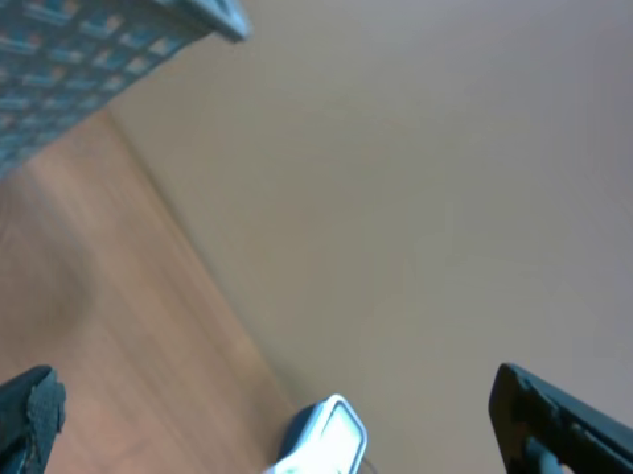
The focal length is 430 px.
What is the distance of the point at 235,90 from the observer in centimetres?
61.2

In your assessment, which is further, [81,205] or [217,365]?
[217,365]

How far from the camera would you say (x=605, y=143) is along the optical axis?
542mm

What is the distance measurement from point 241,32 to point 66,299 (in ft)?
0.95

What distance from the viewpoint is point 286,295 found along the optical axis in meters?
0.65

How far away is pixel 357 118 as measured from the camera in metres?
0.59

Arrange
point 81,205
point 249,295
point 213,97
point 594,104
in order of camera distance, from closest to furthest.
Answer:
point 81,205 → point 594,104 → point 213,97 → point 249,295

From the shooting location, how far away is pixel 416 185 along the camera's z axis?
59.1 cm

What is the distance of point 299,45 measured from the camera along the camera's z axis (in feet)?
1.92

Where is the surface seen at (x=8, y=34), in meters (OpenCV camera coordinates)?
(-0.134, -0.088, 0.173)

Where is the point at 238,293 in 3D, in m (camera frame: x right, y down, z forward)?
(-0.123, 0.089, 0.664)

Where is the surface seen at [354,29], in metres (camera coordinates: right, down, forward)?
(0.049, -0.274, 0.569)

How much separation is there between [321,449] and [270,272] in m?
0.25

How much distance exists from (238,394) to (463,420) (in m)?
0.33

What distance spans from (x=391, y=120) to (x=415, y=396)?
0.40 metres

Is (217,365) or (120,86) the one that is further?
(217,365)

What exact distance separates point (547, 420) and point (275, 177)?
56.7 cm

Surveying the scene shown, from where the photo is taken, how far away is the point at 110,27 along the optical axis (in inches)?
8.52

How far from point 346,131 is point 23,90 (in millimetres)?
429

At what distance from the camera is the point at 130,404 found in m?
0.39

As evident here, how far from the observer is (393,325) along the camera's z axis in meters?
0.63

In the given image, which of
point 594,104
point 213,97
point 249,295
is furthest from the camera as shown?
point 249,295

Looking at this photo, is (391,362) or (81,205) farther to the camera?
(391,362)
